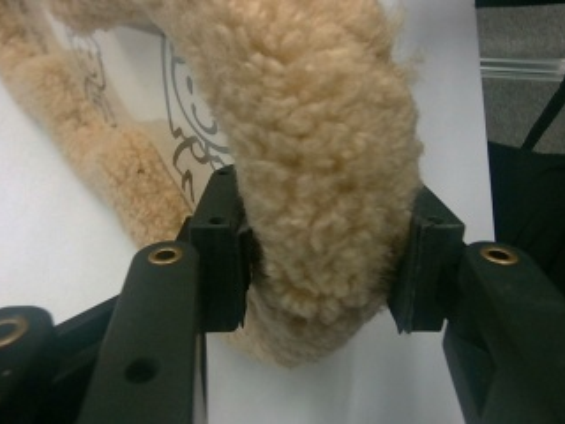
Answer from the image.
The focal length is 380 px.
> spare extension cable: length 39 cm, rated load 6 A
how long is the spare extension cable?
The spare extension cable is 39 cm long.
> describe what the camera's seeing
A black two-jaw gripper is around a fuzzy tan plush piece over a white surface, with more tan plush and a printed line drawing behind it.
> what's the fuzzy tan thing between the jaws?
Part of something plush, maybe a soft toy
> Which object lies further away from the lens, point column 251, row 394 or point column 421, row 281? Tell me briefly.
I think point column 251, row 394.
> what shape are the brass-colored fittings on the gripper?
They're round rings with a hole in the middle.
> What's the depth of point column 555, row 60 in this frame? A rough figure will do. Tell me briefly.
Looks like 1.05 m.
